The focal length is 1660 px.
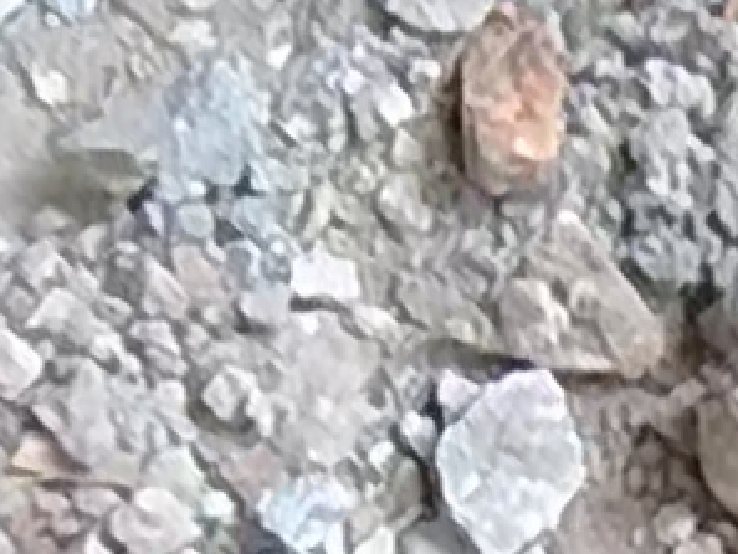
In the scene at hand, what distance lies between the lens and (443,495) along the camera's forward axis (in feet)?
2.41

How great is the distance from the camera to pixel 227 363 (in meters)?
0.79

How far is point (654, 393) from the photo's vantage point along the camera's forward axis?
0.78 m

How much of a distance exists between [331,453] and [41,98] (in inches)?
9.54

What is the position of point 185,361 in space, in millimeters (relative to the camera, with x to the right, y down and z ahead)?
(-86, 40, 795)

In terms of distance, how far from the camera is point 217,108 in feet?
2.73

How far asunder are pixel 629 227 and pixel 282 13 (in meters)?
0.22

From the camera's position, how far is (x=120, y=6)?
2.907ft

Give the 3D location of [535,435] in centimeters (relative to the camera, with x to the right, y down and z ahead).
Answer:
(7.4, 7.1, 74.0)

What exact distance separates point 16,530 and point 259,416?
0.12 metres

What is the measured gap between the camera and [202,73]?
85.1 centimetres

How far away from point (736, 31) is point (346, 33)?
0.655ft

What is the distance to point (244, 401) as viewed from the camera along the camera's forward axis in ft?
2.56

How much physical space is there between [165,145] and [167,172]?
0.045 feet

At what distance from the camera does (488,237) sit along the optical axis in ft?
2.67

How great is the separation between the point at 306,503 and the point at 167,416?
0.08 meters

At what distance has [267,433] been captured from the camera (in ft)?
2.55

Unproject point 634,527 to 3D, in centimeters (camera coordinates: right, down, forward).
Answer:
(12.1, 11.4, 74.9)
